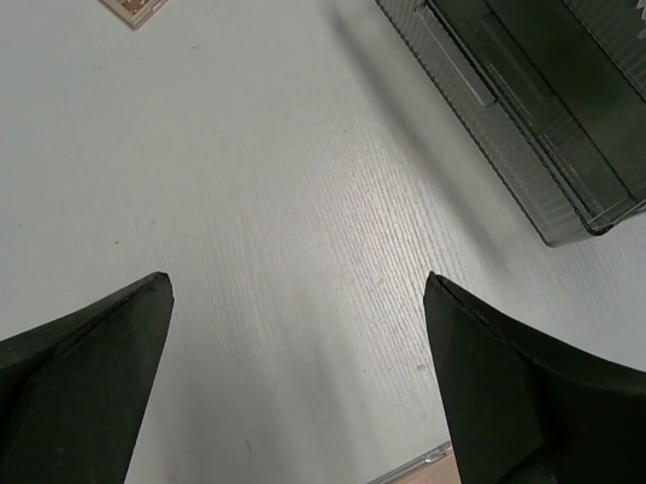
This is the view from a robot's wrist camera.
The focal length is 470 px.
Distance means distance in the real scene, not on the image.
(1) Tell me how far it is between point 93,177 and point 318,435.
Solution: Roughly 9.9 inches
(2) In this picture, how far from the camera is point 418,378?
Solution: Roughly 12.9 inches
(3) Not the pixel distance, the real one: how far is point 17,338 from point 418,378?
Solution: Roughly 10.9 inches
(4) Can you estimate how far point 612,331 is from point 498,260?
Solution: Roughly 3.6 inches
(5) Judge whether point 17,338 lies more than 2 inches away from the camera.
Solution: Yep
(6) Quick one: depth of point 244,412?
Solution: Roughly 12.8 inches
(7) Could you estimate how far point 93,177 is from the camera?
Solution: Roughly 14.0 inches
(8) What's the depth of point 318,435 in this frame?
Solution: Roughly 12.7 inches
